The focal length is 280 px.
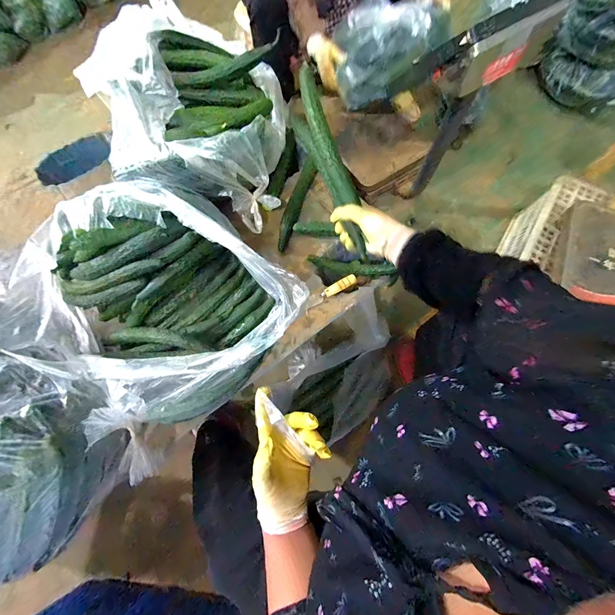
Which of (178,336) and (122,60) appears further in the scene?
(122,60)

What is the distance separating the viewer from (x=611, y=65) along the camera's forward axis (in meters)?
1.000

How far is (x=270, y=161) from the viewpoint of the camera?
73.1 cm

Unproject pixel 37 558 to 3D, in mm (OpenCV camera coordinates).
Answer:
(-441, 410, 458)

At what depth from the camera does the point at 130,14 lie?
1062 millimetres

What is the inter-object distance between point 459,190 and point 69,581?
1.646 meters

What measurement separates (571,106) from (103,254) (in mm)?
1771

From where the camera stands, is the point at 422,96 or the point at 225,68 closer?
the point at 225,68

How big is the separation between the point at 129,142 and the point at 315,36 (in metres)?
0.602

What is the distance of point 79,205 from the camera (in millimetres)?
563

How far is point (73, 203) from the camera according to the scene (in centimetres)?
56.4

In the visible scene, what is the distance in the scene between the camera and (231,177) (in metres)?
0.655

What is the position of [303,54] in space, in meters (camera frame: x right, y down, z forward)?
(-0.012, -0.777, 0.860)

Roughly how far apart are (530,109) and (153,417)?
1.668 m

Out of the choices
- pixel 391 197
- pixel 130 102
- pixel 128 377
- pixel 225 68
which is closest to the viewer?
pixel 128 377

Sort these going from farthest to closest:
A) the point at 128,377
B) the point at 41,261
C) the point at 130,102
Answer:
the point at 130,102 > the point at 41,261 > the point at 128,377

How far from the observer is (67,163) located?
879mm

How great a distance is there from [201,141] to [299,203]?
0.272 meters

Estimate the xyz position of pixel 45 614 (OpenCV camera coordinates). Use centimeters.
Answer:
(-49.1, 57.4, 52.3)

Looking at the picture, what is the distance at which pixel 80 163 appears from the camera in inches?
34.77

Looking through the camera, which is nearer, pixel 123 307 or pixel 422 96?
pixel 123 307

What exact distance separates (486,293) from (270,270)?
0.334 m

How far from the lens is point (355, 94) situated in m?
0.836
